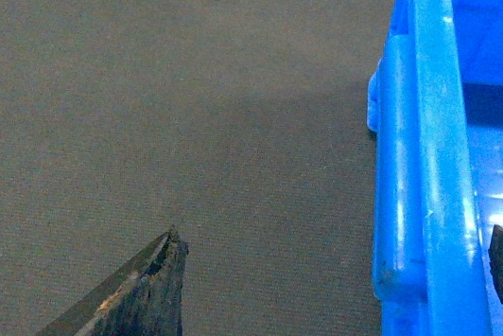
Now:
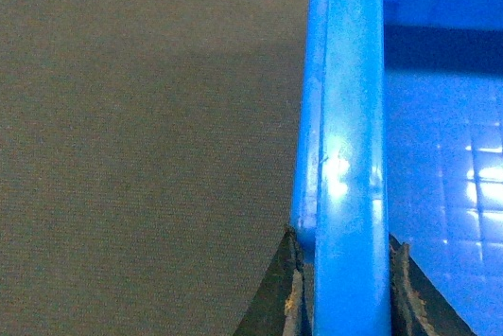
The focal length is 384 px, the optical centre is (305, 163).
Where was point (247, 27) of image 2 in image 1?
[293, 76]
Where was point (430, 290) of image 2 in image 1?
on the gripper
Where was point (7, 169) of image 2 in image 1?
[76, 199]
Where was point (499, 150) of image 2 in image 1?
out of view
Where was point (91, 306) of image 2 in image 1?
hidden
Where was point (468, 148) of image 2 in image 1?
[502, 196]
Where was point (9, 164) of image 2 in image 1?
[79, 194]
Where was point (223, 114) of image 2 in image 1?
[272, 156]
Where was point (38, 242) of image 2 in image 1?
[102, 267]
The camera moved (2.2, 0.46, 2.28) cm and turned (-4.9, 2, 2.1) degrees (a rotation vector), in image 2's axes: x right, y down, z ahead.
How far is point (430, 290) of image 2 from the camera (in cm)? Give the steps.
Match in image 1: it moves with the camera, so can't triangulate
Estimated depth: about 7.4 cm
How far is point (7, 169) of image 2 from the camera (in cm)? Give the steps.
Match in image 1: (76, 199)
Lens distortion: small
Without the rotation = (76, 199) rotated by (4.9, -2, -2.1) degrees = (60, 175)
Shift in x = 60 - 7 = 53 px
Pixels from centre = 60 - 305 = -245 px
Depth = (focal length * move right - pixels from centre * move ahead) / shift = (384 * 2.2 - (-245) * 2.28) / 53 = (844.8 - (-558.6)) / 53 = 1403.4 / 53 = 26.5 cm
